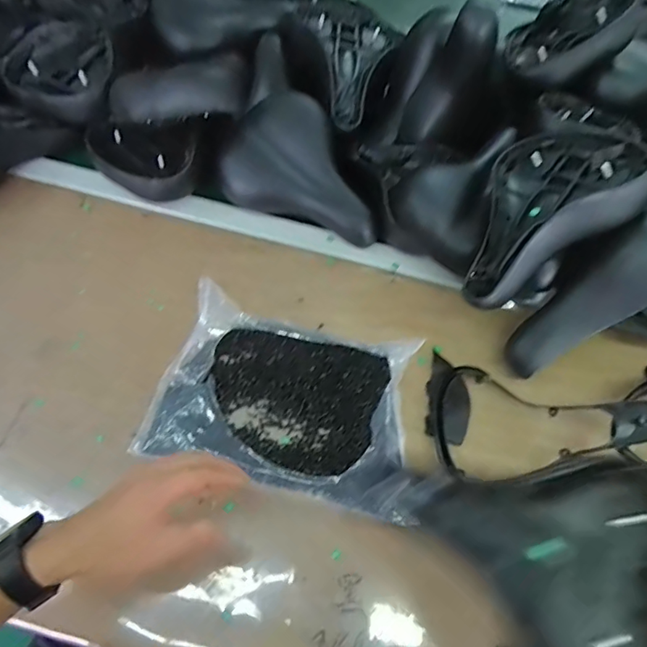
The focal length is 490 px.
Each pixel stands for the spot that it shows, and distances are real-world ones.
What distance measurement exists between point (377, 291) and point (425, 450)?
0.228 m

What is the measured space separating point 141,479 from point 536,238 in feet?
1.536

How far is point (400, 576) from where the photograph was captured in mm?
513

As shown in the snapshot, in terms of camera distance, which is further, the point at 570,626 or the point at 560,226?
the point at 560,226

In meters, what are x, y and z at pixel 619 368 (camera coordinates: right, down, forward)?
(0.384, 0.059, 0.642)

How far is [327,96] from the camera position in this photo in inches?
29.11

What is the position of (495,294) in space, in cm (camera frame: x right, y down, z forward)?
(19.7, -3.4, 56.6)

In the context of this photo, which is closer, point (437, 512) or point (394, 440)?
point (437, 512)

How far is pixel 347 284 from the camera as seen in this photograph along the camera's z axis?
68.4cm

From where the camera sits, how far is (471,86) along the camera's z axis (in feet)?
2.175

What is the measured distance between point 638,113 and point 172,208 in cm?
75.7

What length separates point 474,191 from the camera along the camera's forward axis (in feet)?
2.081

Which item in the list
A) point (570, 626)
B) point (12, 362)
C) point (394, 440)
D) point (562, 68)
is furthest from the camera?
point (562, 68)

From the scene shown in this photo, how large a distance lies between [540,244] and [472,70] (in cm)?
26.3

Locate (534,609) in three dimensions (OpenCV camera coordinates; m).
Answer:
(0.162, 0.220, 0.380)

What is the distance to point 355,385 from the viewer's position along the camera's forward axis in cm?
59.3

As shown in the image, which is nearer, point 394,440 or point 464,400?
point 394,440

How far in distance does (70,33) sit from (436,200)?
55.8cm

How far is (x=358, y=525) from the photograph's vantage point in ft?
1.740

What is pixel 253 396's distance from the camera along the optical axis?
589 millimetres

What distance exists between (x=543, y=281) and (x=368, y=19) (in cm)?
51.8

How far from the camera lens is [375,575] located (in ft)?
1.671

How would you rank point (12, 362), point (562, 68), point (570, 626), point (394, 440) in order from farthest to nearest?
point (562, 68)
point (12, 362)
point (394, 440)
point (570, 626)
